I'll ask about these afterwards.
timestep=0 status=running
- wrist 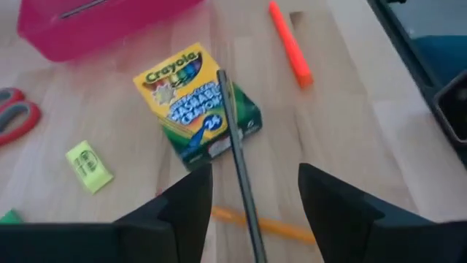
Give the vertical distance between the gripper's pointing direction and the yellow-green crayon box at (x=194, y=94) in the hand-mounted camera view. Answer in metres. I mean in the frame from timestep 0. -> 0.018 up
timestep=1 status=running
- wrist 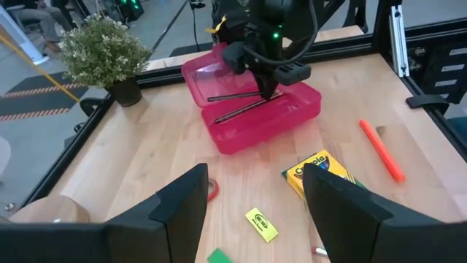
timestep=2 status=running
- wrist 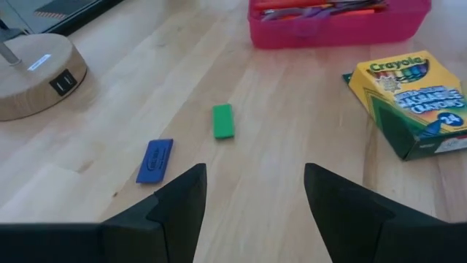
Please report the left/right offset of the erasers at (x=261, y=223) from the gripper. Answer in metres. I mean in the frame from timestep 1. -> 0.025 right
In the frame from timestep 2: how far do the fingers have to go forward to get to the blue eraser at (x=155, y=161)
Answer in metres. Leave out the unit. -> 0.091
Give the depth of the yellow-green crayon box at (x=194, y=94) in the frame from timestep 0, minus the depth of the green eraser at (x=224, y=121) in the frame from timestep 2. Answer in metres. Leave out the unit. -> -0.034
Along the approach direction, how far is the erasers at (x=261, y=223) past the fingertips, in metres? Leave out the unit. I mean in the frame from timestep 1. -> 0.167
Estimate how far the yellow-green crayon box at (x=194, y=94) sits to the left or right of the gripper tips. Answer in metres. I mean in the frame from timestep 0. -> 0.045 left
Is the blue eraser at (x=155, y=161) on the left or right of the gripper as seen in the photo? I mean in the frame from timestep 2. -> left
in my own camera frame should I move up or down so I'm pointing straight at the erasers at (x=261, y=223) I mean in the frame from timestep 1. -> down
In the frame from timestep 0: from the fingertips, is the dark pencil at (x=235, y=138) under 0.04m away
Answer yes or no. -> no
